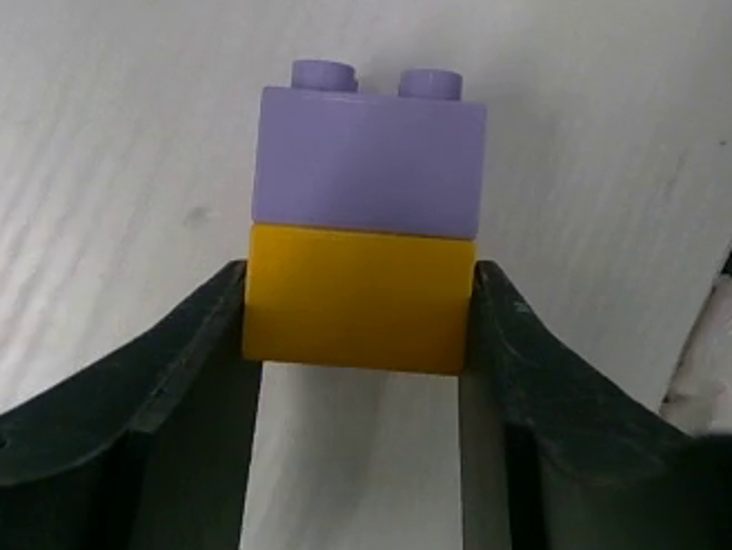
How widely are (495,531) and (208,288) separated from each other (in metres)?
0.063

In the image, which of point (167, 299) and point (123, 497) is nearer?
point (123, 497)

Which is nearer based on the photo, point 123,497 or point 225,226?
point 123,497

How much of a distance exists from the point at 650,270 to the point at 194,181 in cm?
8.6

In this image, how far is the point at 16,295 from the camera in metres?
0.162

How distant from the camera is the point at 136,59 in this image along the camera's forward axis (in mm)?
158

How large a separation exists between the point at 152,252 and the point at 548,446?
10.4 centimetres

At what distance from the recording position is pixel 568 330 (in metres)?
0.163

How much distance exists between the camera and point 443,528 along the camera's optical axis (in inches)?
6.55

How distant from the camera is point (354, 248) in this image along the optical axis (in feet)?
0.390

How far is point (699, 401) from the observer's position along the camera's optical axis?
164 millimetres

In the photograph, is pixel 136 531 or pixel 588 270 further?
pixel 588 270

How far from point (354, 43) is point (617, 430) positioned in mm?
99

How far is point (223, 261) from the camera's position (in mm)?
162

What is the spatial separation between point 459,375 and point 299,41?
0.228 feet

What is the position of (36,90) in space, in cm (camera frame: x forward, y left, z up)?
(15.9, 6.1, 3.4)

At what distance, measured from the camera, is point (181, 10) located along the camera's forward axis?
0.157 meters

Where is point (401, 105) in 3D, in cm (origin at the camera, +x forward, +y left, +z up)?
(11.6, -0.5, 2.3)

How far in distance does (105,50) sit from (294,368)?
0.224 feet

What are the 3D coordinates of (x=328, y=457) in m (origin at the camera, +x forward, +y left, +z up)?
(0.165, 0.007, -0.033)

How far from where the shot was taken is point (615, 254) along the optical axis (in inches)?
6.36
